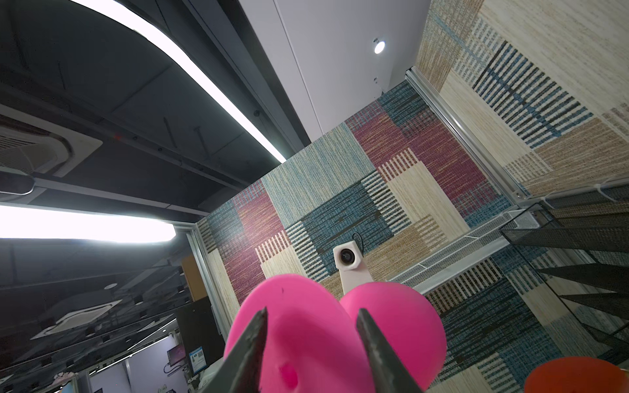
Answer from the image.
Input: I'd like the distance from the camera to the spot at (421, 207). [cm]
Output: 74.5
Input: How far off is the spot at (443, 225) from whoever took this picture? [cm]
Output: 72.3
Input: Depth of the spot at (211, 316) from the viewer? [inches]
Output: 35.5
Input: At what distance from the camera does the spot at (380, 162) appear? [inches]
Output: 31.4
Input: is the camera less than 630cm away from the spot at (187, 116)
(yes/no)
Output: Yes.
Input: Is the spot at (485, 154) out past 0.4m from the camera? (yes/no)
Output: Yes.
